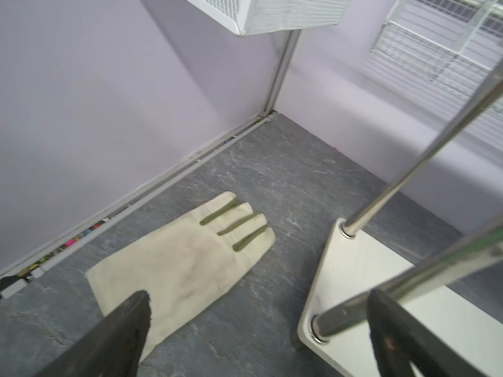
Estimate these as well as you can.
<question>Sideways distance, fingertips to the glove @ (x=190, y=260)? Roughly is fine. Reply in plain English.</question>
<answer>Maybe 4 in to the left.</answer>
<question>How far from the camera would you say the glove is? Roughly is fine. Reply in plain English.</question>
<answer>The camera is 13 in from the glove.</answer>
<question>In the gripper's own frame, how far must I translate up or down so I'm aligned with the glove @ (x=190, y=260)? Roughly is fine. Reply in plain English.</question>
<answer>Shift 6 in down.</answer>
